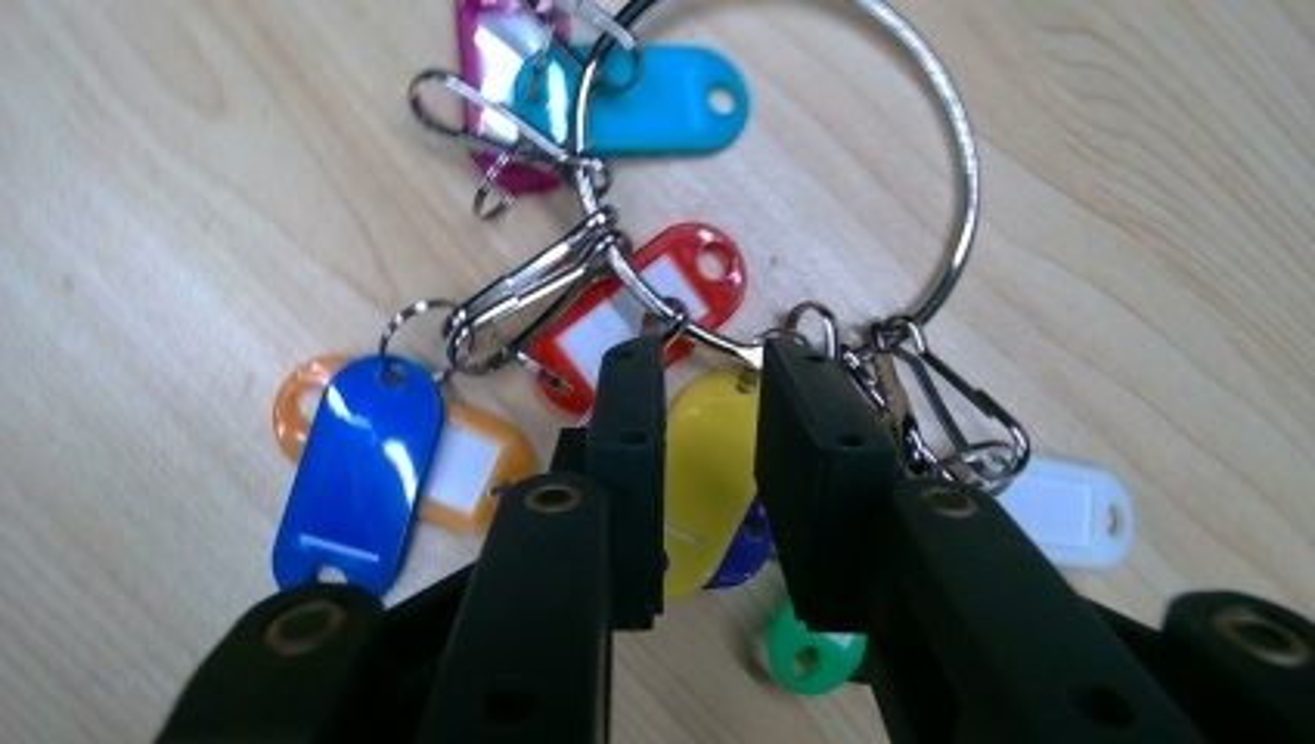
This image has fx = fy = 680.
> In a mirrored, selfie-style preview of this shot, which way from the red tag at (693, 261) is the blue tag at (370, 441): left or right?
right
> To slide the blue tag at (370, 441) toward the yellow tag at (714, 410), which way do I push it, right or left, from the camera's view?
right
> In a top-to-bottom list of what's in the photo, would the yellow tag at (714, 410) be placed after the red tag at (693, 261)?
yes
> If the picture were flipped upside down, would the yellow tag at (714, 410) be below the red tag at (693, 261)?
no
